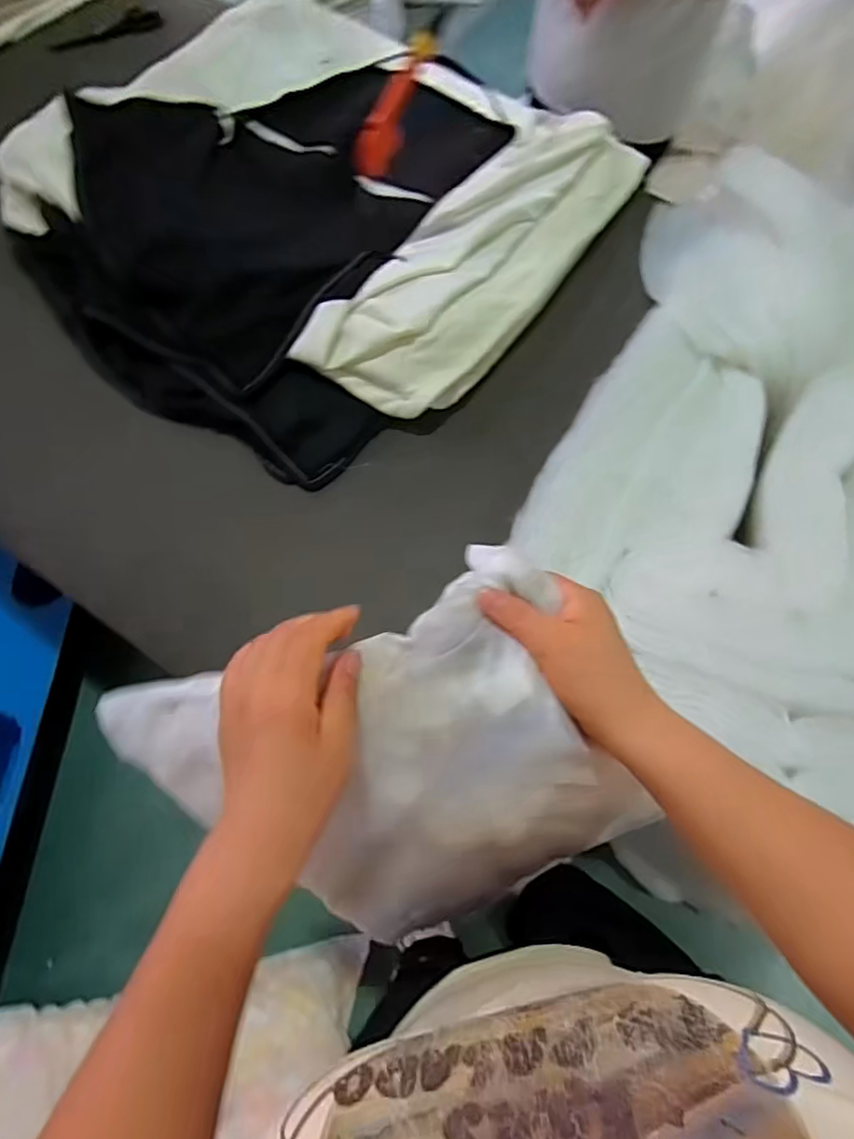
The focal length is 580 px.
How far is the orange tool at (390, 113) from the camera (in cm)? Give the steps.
Opposite edges: (427, 31), (363, 177)
True span parallel to the image plane ≈ 22.1 cm
Span in the image = √((427 - 363)² + (177 - 31)²) = 159 px
Distance from the camera = focal length × true span / span in the image = 580 × 22.1 / 159 = 80.6 cm
